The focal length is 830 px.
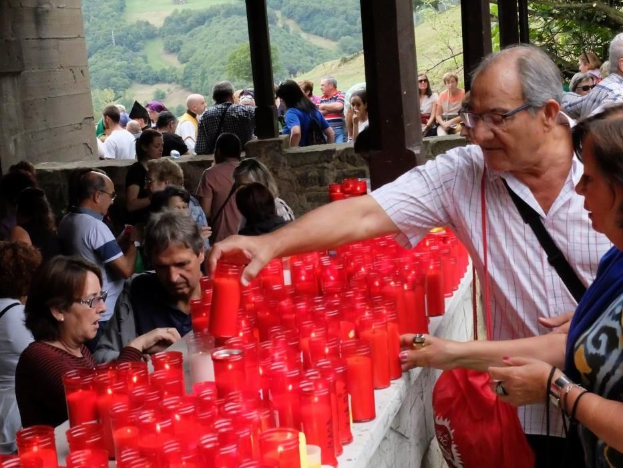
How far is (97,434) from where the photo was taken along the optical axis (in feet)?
6.79

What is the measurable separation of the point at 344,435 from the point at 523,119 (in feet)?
3.57

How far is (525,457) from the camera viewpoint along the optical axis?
2.68 meters

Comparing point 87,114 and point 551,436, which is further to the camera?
point 87,114

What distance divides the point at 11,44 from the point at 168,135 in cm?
227

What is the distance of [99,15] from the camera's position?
3197cm

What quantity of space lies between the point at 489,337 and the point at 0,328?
2355mm

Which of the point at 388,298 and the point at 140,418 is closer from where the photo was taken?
the point at 140,418

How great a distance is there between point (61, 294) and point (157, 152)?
4342mm

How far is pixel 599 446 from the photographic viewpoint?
6.63ft

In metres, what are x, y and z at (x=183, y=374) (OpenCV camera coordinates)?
(-0.41, 0.45, 2.66)

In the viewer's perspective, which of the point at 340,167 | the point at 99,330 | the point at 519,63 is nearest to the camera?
the point at 519,63

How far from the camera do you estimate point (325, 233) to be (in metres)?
2.78

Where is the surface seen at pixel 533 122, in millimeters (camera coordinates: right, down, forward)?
(681, -343, 2549)

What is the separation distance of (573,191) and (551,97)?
0.31 meters

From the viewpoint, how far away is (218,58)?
31.5 metres

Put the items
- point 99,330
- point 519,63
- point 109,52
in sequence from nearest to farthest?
point 519,63
point 99,330
point 109,52

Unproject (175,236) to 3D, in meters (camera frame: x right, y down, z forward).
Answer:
(-0.61, 0.01, 3.74)

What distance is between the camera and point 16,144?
31.4ft

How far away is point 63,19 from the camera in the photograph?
10.7 m

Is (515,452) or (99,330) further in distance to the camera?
(99,330)

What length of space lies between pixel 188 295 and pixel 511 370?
1901 millimetres

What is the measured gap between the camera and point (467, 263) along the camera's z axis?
4.53 meters
